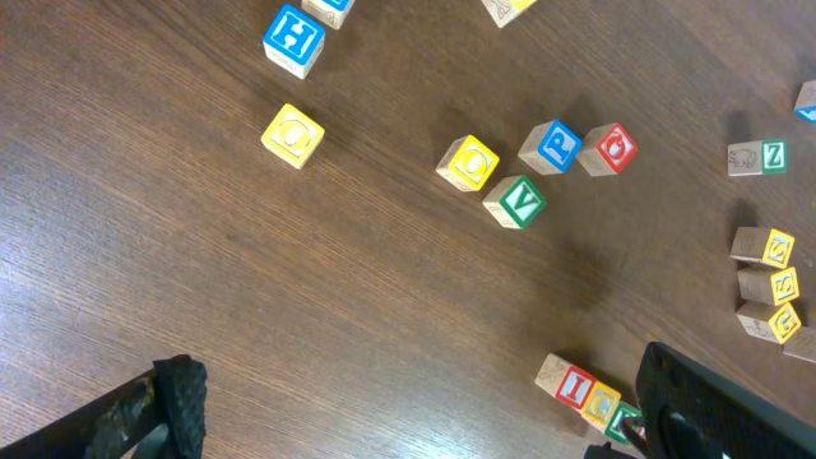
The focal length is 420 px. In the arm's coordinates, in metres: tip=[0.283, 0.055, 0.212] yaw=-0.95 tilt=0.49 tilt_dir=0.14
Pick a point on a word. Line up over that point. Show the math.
Word: pixel (585, 392)
Spot straight below the gripper: (336, 266)
Gap right in the picture ≈ 0.200 m
Gap up in the picture ≈ -0.104 m
Picture right, in the arm's axes = (cos(yaw), sin(yaw)) = (cos(-0.95), sin(-0.95)) = (0.582, -0.813)
Picture up, in the arm's axes = (-sin(yaw), cos(yaw)) = (0.813, 0.582)
Move = gap right * picture right + gap up * picture up = 0.200 * (0.582, -0.813) + (-0.104) * (0.813, 0.582) = (0.032, -0.223) m
Target = tip + move = (0.283, 0.055) + (0.032, -0.223) = (0.315, -0.168) m
Distance to move = sqrt(0.032^2 + (-0.223)^2) = 0.225 m
Already lined up (within 0.02 m)? 0.225 >= 0.02, so no
